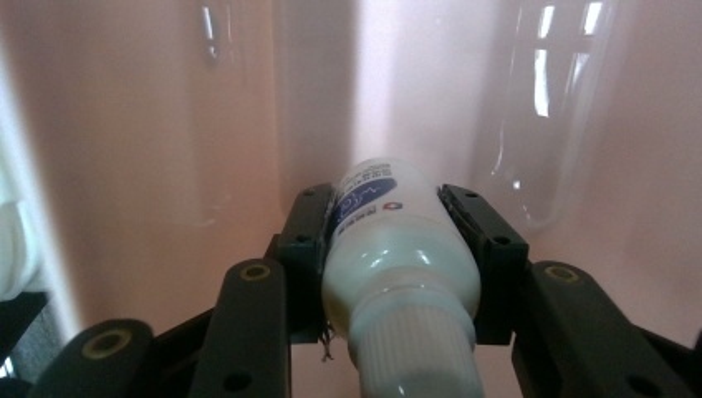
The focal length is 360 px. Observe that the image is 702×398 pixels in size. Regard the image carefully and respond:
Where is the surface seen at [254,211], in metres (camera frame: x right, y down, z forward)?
(-0.051, 0.007, 0.189)

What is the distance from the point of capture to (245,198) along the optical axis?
0.186 meters

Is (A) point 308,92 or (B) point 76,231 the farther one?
(B) point 76,231

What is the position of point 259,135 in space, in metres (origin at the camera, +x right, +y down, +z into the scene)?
(-0.044, -0.030, 0.173)

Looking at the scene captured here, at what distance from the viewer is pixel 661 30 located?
0.484 ft

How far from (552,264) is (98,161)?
205mm

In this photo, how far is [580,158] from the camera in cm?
16.9

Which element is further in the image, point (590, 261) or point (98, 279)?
point (98, 279)

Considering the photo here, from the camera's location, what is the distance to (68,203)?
0.635ft

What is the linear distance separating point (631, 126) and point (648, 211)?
0.153ft

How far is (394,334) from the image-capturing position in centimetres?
5.6

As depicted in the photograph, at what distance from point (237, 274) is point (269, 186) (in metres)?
0.115

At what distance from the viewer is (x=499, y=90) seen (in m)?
0.160

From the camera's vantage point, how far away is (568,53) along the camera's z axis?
153 millimetres

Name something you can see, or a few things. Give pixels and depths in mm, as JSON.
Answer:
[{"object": "blue-printed label", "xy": [368, 198], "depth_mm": 84}]

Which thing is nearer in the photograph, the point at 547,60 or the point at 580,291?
the point at 580,291

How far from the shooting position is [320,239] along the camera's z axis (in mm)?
80

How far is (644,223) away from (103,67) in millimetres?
273
